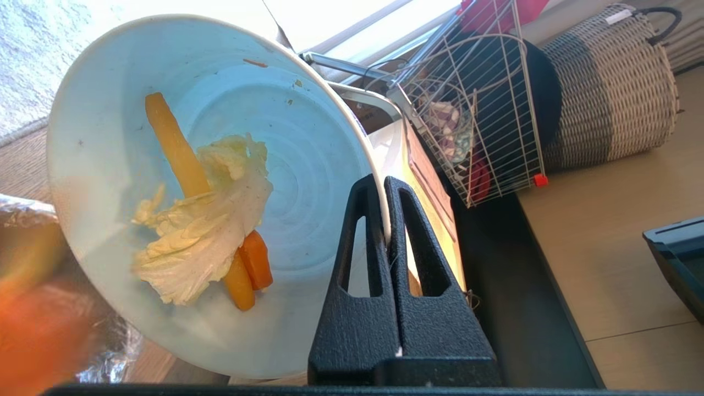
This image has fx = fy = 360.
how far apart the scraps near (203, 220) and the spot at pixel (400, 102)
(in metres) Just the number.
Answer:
0.898
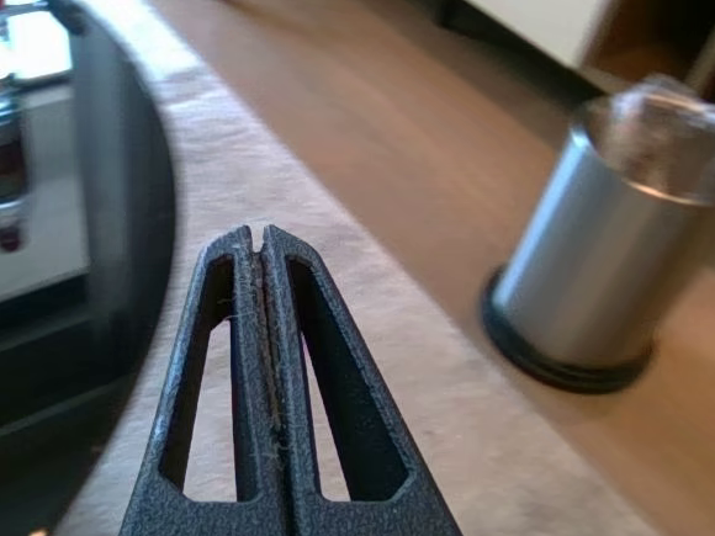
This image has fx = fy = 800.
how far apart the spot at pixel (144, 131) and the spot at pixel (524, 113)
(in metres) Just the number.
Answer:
1.044
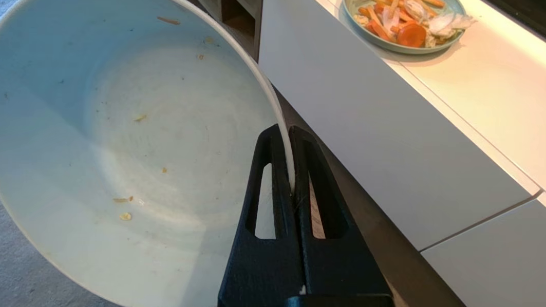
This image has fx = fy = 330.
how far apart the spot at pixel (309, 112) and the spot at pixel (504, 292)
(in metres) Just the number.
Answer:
0.478
